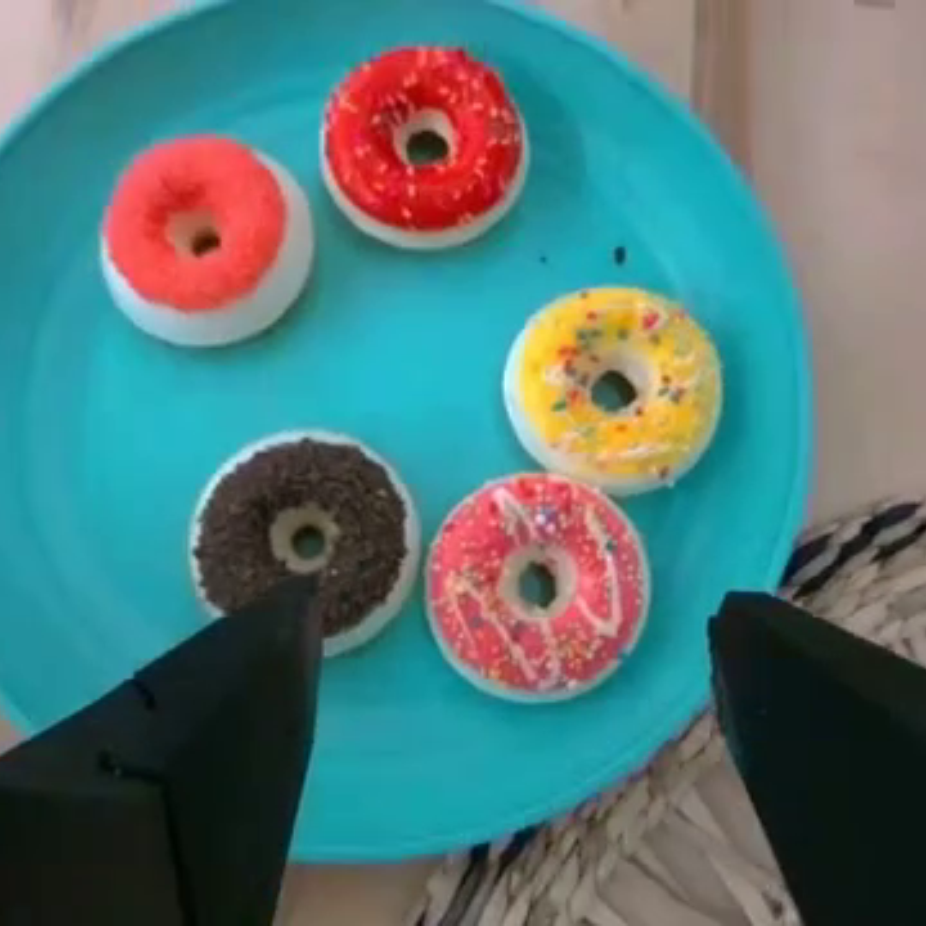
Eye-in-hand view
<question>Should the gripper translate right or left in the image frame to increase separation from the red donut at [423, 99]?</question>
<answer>right</answer>
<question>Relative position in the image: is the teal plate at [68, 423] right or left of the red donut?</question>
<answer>left</answer>
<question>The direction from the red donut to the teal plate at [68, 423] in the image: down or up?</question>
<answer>down</answer>
